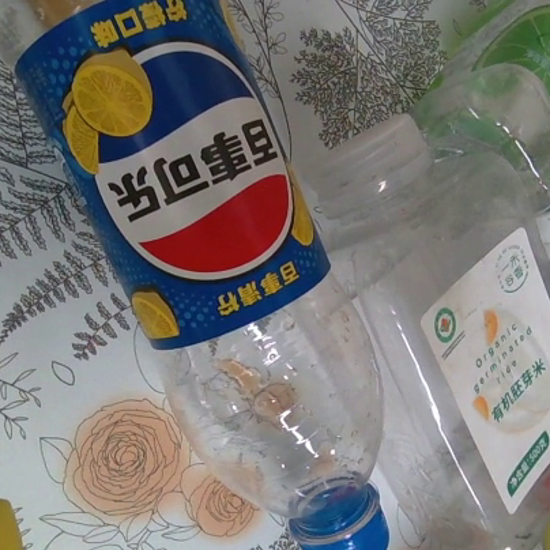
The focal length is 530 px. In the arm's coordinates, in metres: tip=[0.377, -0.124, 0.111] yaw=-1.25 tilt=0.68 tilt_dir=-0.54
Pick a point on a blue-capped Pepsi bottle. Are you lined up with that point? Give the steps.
Blue-capped Pepsi bottle: pixel (198, 232)
Going straight down, the gripper lands at: (128, 425)
Offset right in the image ≈ 0.002 m
Offset up in the image ≈ 0.056 m
Image right, in the arm's axes = (cos(yaw), sin(yaw)) = (cos(-1.25), sin(-1.25)) = (0.315, -0.949)
Image up, in the arm's axes = (-sin(yaw), cos(yaw)) = (0.949, 0.315)
Move = offset right × image right + offset up × image up = 0.002 × (0.315, -0.949) + 0.056 × (0.949, 0.315) = (0.054, 0.016) m
New position = tip + move = (0.377, -0.124) + (0.054, 0.016) = (0.431, -0.108) m
Length of the move = √(0.054² + 0.016²) = 0.056 m
Lined up (within 0.02 m)? 0.056 ≥ 0.02, so no
